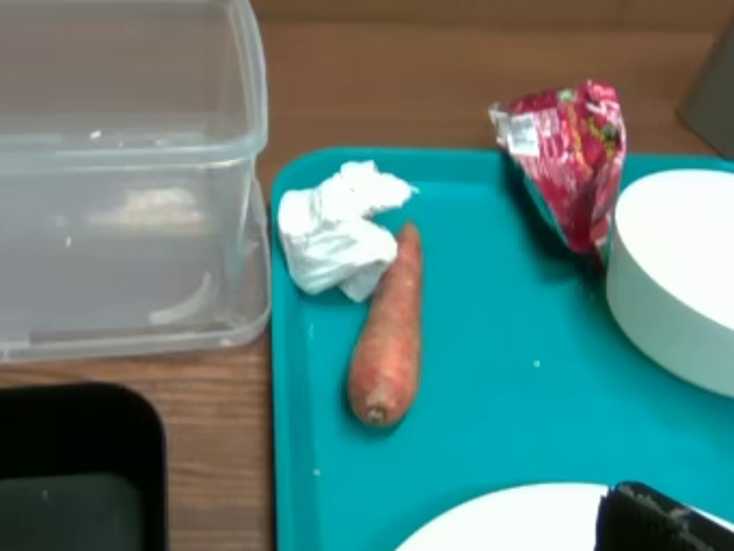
<question>In the wrist-mounted camera's picture, how far above or below the tool's aim does the plate at (525,526) appear?</question>
<answer>Down: 4 in.</answer>
<question>How far in front of the end effector tip, along its axis, is the plate at (525,526)?</question>
<answer>About 4 in.</answer>
<question>How far should you strafe to line up with the plate at (525,526)?</question>
<answer>Right: 3 in.</answer>
